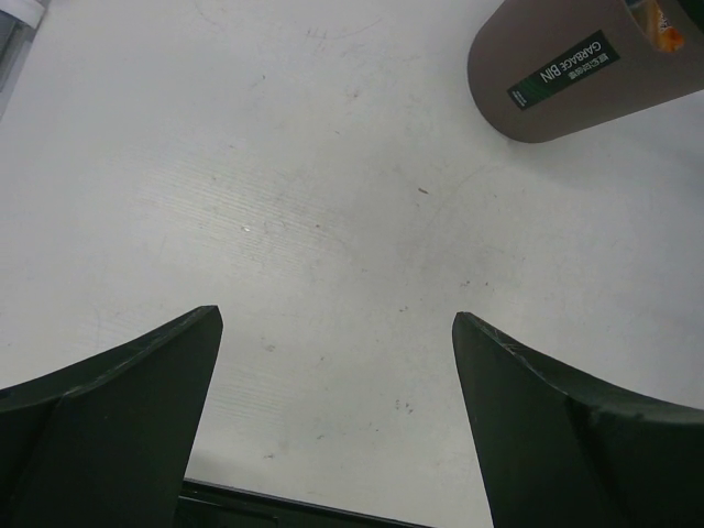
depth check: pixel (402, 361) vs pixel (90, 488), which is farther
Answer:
Pixel (402, 361).
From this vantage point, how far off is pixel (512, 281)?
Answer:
49.8 centimetres.
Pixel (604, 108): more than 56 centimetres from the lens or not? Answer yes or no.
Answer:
no
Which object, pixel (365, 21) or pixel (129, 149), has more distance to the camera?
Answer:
It would be pixel (365, 21).
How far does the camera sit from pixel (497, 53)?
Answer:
About 42.3 centimetres.
